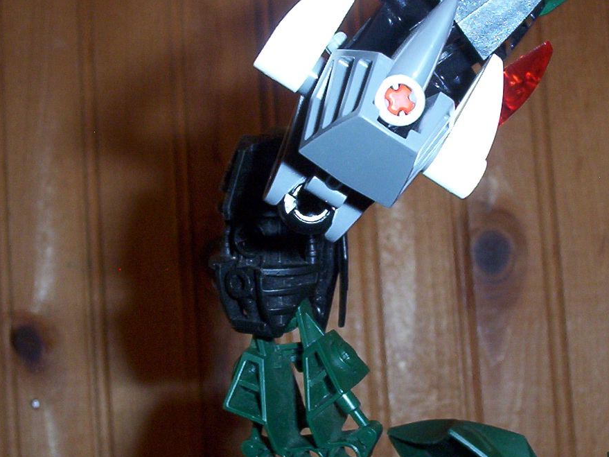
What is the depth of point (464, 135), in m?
0.20
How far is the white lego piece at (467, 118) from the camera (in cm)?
20.8
